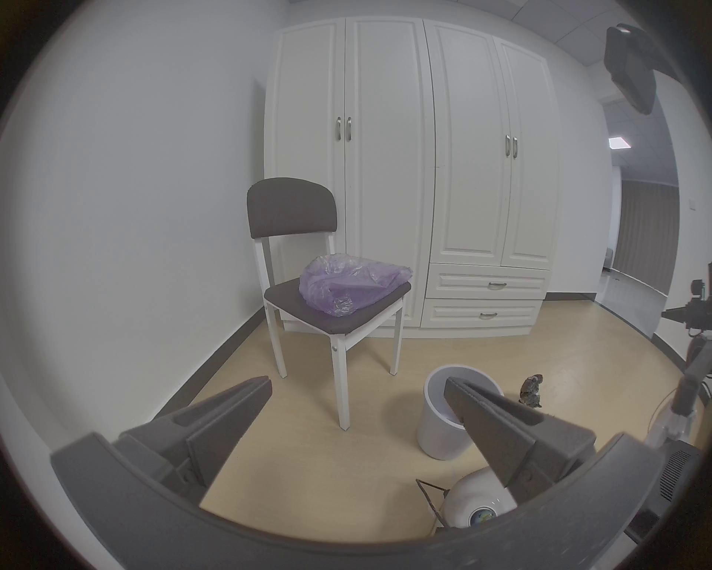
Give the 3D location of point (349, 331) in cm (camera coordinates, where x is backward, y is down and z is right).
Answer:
(-41.0, 9.8, -1.4)

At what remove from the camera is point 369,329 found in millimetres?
519

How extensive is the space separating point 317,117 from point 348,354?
1.15 metres

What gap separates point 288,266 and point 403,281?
609 mm

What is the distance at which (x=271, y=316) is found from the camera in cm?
66.2

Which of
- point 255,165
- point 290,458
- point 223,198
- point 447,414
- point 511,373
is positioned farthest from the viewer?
point 255,165

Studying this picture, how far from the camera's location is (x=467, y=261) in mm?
859

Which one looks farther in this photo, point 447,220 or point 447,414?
point 447,220

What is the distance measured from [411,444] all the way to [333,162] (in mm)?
1123

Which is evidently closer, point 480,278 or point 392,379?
point 392,379

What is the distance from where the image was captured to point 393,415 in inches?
24.25

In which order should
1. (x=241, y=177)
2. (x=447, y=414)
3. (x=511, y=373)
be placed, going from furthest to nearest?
1. (x=241, y=177)
2. (x=511, y=373)
3. (x=447, y=414)

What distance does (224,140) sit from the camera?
708 mm

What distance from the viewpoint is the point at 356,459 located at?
1.513 ft

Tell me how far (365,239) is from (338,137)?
1.569 ft

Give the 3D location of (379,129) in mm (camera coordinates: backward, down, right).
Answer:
(-687, -678, 102)

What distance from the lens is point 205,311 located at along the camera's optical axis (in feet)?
2.44

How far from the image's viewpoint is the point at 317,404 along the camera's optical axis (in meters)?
0.66

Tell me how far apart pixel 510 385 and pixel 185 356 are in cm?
141.5

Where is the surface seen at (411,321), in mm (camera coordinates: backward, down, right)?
(-1008, 192, 297)

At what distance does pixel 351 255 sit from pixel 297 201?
0.36 m

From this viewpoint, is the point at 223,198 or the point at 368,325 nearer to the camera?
the point at 368,325

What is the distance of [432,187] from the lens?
2.493 ft
